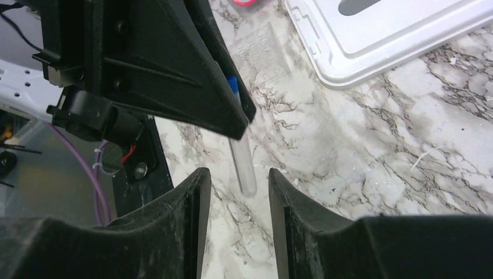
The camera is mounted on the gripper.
After a 0.071 metres push forward along its pointing axis, is the end effector still shy of the blue cap?
A) Yes
B) No
Answer: B
Where does the blue cap sit laterally compared with the fingertips?
Answer: left by 0.004 metres
